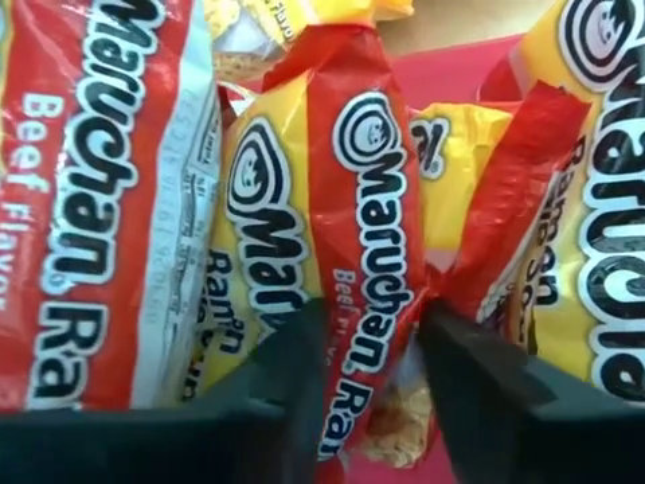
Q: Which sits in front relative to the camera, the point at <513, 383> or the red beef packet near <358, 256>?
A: point at <513, 383>
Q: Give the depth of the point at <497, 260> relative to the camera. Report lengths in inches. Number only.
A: 3.7
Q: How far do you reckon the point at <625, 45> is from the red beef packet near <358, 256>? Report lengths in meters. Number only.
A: 0.065
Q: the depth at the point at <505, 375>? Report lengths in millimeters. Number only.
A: 67
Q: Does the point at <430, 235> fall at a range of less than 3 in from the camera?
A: No.
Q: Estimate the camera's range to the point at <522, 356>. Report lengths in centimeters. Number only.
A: 7.3
